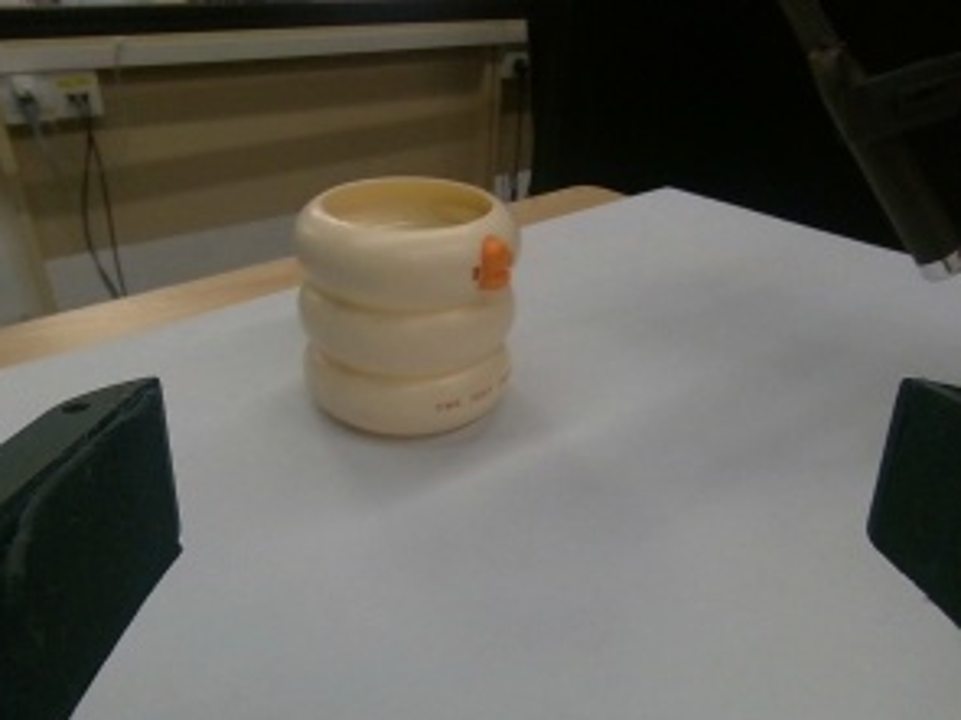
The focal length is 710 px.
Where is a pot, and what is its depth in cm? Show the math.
Pixel: (408, 301)
Endpoints: (301, 306), (513, 306)
Span in the image = 513 - 301 = 212 px
Physical span ≈ 9.5 cm
Depth = focal length × physical span / span in the image = 710 × 9.5 / 212 = 31.8 cm
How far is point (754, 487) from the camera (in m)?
0.31
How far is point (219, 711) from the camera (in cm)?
21.3
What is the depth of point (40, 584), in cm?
6.5
